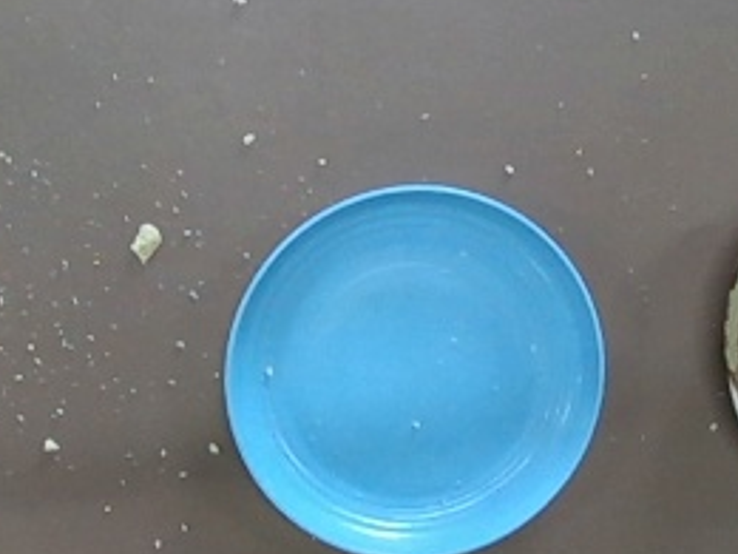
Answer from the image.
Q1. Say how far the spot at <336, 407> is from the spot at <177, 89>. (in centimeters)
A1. Best guess: 18.5 centimetres.

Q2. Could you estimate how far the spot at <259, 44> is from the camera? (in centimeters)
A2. About 57.7 centimetres.

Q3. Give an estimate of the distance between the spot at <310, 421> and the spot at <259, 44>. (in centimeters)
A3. I'd say 19.7 centimetres.

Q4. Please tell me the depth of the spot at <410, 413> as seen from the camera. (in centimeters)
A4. It's about 59.4 centimetres away.

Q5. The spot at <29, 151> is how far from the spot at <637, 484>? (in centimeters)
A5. Roughly 37.4 centimetres.

